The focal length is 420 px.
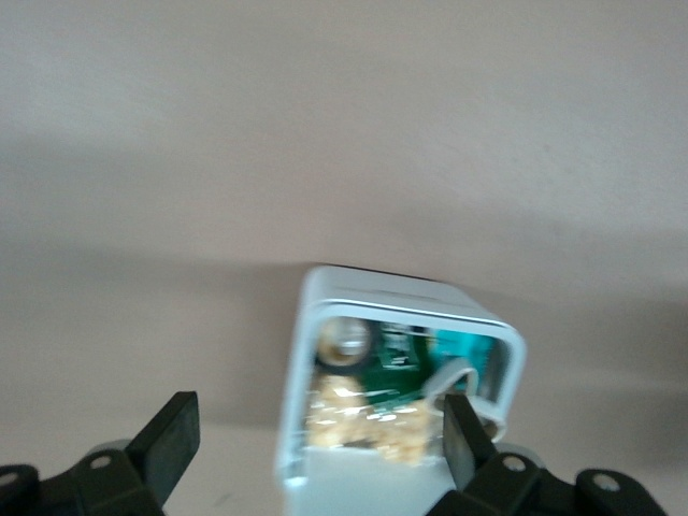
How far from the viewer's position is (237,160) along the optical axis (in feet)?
1.136

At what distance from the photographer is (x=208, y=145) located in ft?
1.120

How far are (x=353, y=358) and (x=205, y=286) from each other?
164 mm

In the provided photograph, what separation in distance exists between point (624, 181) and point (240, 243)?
1.154 ft

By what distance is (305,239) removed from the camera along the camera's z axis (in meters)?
0.366

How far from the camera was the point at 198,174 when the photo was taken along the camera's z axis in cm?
34.6

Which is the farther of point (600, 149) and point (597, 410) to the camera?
point (597, 410)

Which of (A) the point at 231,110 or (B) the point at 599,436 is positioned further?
(B) the point at 599,436

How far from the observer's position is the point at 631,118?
36.6 cm

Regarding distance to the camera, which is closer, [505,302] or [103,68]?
[103,68]

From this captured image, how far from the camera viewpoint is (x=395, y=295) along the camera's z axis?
1.005 feet

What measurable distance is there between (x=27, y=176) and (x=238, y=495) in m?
0.352

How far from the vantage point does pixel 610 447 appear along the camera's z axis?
0.444 m

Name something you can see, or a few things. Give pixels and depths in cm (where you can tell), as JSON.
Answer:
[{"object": "whitish loop band", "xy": [454, 380]}, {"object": "pale ring", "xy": [346, 342]}, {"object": "open bin", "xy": [323, 323], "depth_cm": 26.1}]

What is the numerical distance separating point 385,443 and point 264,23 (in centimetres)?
33.1

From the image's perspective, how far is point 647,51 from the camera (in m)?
0.354

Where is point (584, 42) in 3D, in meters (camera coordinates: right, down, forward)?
(0.200, -0.186, 0.348)

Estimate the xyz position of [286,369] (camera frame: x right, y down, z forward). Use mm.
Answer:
(-58, 101, 394)
